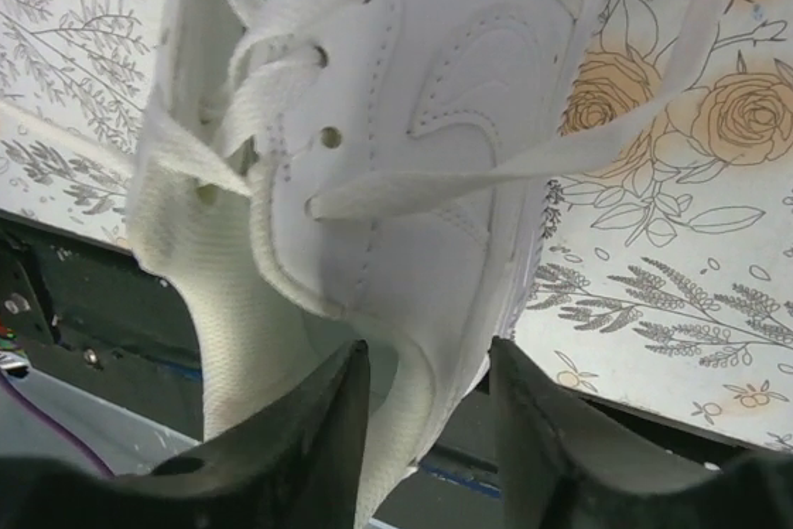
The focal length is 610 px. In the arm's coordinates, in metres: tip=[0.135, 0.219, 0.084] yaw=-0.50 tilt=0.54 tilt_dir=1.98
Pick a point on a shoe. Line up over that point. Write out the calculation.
Shoe: at (352, 150)
Where the gripper would land: (427, 352)
Error right in the image ≈ -0.006 m
Error up in the image ≈ 0.056 m
Image right, in the arm's axes = (cos(yaw), sin(yaw)) = (cos(-0.50), sin(-0.50)) = (0.878, -0.479)
Image up, in the arm's axes = (-sin(yaw), cos(yaw)) = (0.479, 0.878)
Move = error right × image right + error up × image up = -0.006 × (0.878, -0.479) + 0.056 × (0.479, 0.878) = (0.022, 0.052) m
Target = tip + move = (0.135, 0.219) + (0.022, 0.052) = (0.157, 0.271) m
Distance to move = √(0.022² + 0.052²) = 0.056 m
Already lined up (within 0.02 m)? 0.056 ≥ 0.02, so no
